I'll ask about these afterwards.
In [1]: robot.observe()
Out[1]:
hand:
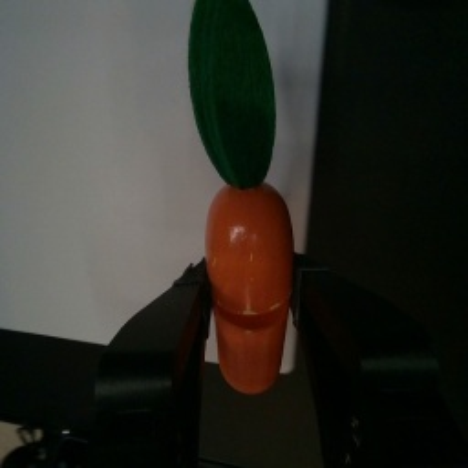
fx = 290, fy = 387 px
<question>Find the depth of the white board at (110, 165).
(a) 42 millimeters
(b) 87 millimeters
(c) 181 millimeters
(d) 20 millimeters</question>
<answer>(c) 181 millimeters</answer>
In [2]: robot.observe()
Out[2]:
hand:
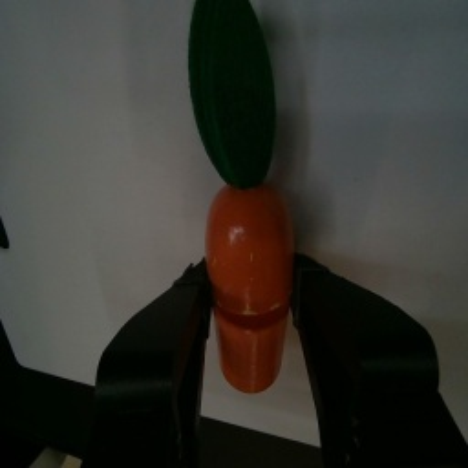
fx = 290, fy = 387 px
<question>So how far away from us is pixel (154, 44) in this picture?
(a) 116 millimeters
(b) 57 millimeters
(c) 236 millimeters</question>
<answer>(a) 116 millimeters</answer>
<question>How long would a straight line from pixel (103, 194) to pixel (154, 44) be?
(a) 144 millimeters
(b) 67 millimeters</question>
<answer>(b) 67 millimeters</answer>
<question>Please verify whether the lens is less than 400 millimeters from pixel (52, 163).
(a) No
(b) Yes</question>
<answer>(b) Yes</answer>
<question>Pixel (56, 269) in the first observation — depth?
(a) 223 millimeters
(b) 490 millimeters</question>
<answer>(a) 223 millimeters</answer>
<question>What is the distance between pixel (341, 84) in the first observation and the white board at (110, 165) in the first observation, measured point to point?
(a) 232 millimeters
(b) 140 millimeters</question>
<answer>(b) 140 millimeters</answer>
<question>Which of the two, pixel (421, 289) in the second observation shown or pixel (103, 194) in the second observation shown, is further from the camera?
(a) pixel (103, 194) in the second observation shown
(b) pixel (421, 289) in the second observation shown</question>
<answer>(a) pixel (103, 194) in the second observation shown</answer>
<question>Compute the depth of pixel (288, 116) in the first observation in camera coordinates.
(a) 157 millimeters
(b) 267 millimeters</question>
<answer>(a) 157 millimeters</answer>
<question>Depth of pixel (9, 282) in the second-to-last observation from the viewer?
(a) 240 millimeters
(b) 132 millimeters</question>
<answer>(a) 240 millimeters</answer>
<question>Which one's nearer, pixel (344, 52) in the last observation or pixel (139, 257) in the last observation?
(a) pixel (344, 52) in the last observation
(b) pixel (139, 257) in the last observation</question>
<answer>(a) pixel (344, 52) in the last observation</answer>
